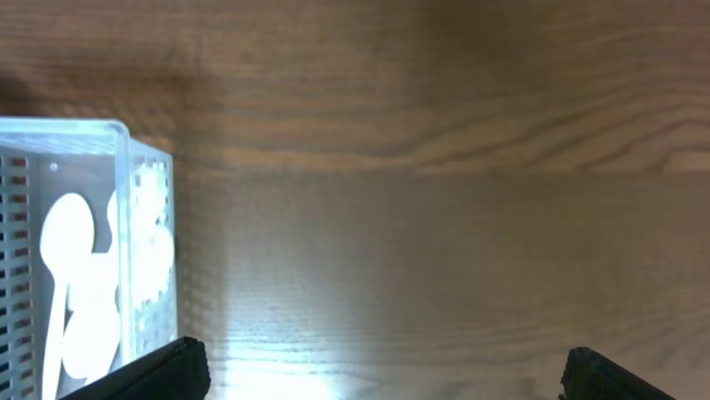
Question: Where does the spoon at pixel 67,229 sit laterally compared with the fingertips in millimeters? Use signs: + is left.
Answer: +247

Question: would 100 millimeters of forward travel leave the gripper short of the spoon at pixel 67,229
Answer: yes

